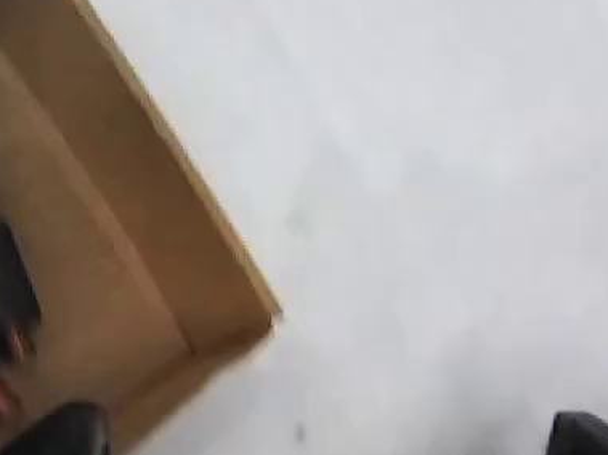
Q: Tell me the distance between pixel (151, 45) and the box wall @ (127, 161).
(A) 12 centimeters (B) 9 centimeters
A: B
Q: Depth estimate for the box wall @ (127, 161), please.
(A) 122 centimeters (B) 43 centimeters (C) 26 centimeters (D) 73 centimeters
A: C
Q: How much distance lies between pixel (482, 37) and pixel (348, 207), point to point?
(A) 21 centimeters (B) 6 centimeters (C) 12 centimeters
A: A
